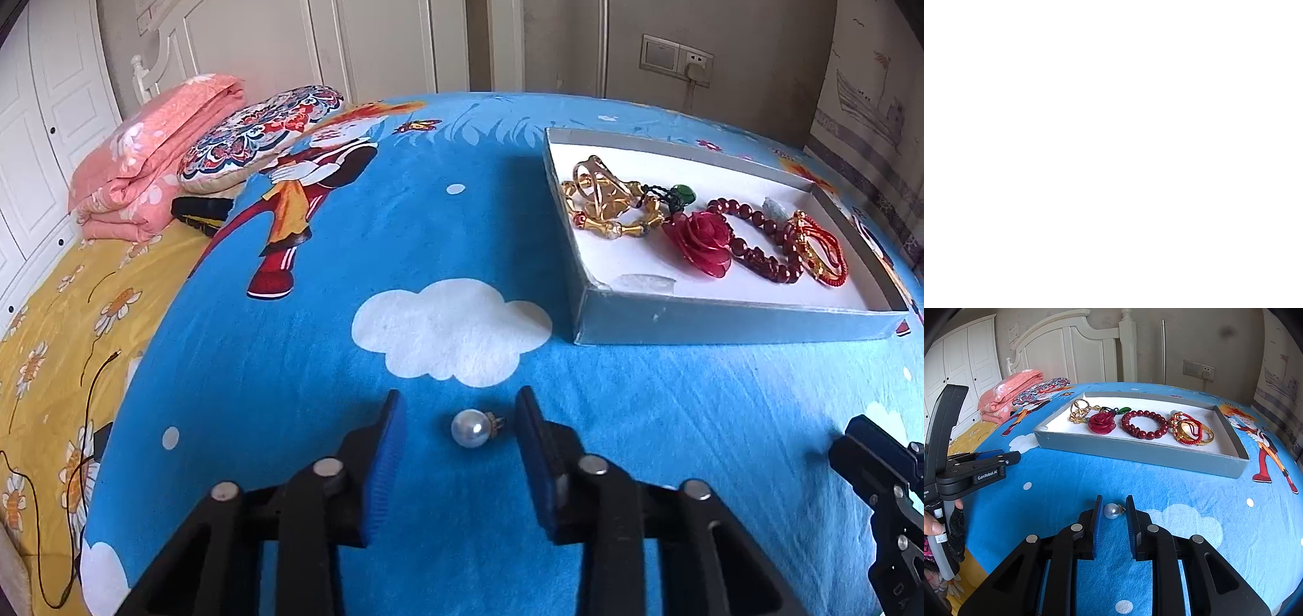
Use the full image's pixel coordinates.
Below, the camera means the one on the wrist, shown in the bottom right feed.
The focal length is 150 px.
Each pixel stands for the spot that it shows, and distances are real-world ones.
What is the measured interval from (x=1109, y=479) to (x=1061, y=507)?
0.060 meters

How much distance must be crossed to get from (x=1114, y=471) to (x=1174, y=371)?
78.0 cm

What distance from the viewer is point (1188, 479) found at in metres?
0.149

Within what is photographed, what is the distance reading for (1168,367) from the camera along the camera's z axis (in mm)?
639

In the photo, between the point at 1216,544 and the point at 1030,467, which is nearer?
the point at 1216,544

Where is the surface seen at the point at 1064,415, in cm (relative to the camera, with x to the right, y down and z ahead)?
(-9.6, -9.4, 25.6)

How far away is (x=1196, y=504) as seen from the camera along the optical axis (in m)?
0.126

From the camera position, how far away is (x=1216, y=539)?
96 mm

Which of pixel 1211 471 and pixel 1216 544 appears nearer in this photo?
pixel 1216 544

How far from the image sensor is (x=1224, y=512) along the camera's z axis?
0.113 metres

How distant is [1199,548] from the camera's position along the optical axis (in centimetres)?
5.4

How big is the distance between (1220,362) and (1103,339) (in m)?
0.676

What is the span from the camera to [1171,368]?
0.636 metres

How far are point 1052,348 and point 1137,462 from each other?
1202 mm

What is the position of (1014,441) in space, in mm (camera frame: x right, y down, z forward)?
(-206, -48, 245)

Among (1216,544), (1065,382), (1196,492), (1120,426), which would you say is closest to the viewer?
(1216,544)

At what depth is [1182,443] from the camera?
19.0 cm
